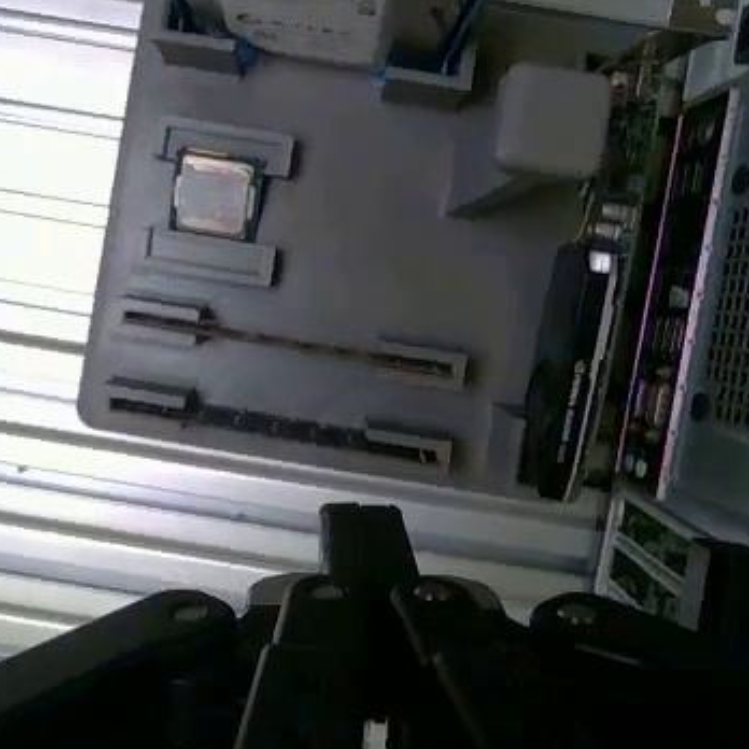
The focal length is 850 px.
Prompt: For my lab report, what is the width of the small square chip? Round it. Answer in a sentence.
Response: The small square chip is roughly 4 centimetres across.

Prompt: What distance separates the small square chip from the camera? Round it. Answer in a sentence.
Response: Along the camera's viewing axis, the small square chip is 36 centimetres out.

